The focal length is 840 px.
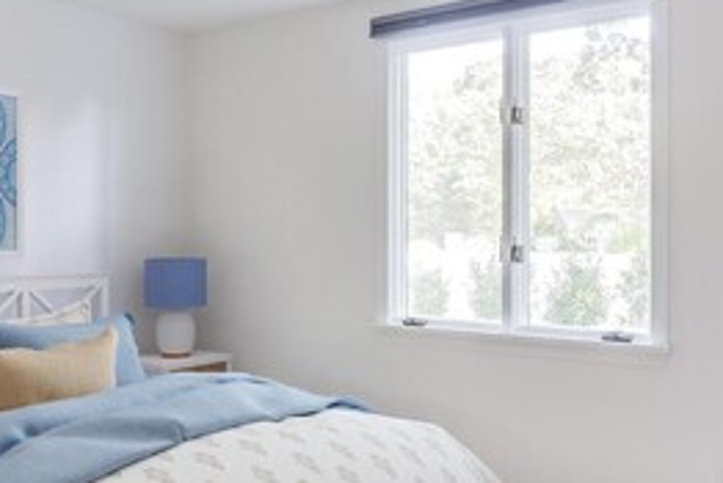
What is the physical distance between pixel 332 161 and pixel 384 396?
1.17m

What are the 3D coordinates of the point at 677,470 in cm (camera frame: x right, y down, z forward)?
(121, 87, 318)

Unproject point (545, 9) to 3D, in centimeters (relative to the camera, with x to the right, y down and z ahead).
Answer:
(77, -96, 348)

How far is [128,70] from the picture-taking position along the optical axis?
452 cm

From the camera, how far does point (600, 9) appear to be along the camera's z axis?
337 cm

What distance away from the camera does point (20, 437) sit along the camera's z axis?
7.28 ft

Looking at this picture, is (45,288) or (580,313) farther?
(45,288)

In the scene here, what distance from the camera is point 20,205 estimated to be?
4002 millimetres

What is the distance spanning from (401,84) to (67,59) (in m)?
1.67

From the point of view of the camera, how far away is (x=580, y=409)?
3407 mm

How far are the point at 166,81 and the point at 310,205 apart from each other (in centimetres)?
118

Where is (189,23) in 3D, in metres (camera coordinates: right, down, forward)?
(-0.93, -1.18, 4.59)

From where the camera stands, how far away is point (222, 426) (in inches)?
97.9

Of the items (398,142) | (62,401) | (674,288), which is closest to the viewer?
(62,401)

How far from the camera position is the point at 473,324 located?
378cm

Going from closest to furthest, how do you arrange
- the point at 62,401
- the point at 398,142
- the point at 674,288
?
the point at 62,401 → the point at 674,288 → the point at 398,142

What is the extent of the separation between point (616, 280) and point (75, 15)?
2.92 meters

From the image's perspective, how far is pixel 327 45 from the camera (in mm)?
4202

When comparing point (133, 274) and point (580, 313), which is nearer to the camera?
point (580, 313)

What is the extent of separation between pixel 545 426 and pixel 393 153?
4.68 ft

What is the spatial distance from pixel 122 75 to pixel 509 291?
7.72 feet

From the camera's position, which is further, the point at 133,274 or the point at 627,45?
the point at 133,274

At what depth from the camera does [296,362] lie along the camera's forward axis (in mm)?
4334
